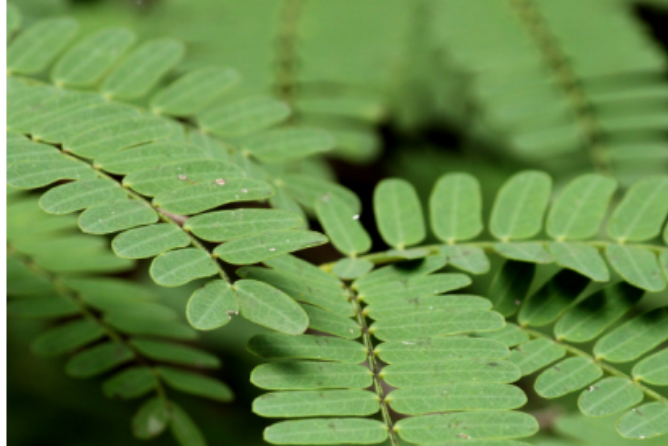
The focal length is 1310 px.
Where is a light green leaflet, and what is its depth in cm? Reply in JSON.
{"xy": [467, 427], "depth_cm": 16.4}
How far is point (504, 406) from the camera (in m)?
0.17
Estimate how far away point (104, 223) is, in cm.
16.9
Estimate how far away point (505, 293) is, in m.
0.19
